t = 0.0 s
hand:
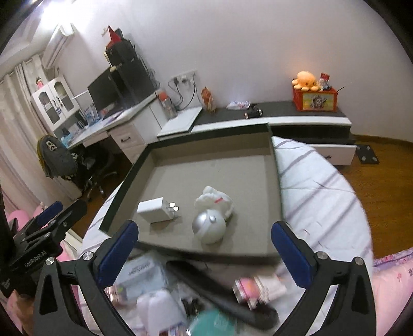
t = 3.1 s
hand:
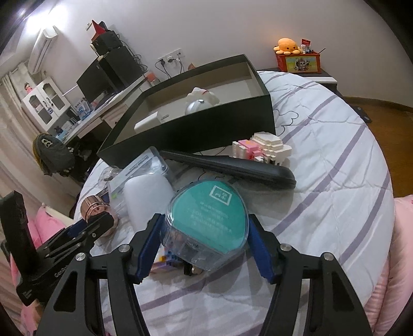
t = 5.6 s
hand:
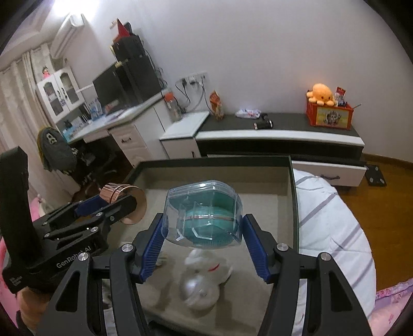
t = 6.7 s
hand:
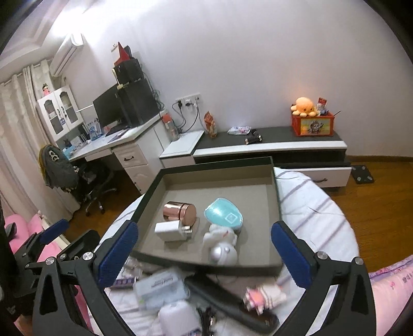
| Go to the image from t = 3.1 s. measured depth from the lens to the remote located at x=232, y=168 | 11 cm |
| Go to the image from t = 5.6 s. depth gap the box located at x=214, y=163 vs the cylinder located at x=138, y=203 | 8 cm |
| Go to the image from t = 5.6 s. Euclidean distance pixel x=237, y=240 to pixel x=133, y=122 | 106 cm |
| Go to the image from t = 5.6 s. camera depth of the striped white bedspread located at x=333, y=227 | 16 cm |
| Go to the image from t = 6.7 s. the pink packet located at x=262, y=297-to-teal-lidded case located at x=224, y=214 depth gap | 12 cm |
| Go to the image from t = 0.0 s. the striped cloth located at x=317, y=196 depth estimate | 19 cm |
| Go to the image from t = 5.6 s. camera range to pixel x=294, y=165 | 88 cm |
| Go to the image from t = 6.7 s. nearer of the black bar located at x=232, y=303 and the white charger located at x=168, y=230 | the black bar |
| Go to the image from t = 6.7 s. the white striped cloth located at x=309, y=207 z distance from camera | 25 cm |
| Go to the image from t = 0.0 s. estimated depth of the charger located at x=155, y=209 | 24 cm |
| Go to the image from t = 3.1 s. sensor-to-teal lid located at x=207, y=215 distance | 10 cm |
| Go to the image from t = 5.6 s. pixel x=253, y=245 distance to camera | 8 cm |
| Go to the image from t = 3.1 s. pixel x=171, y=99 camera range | 37 cm |
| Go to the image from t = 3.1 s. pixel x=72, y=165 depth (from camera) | 127 cm |
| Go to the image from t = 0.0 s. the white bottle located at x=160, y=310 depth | 12 cm |
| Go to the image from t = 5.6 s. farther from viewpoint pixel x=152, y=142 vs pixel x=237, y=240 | pixel x=152, y=142 |
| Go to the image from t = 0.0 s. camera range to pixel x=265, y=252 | 17 cm |
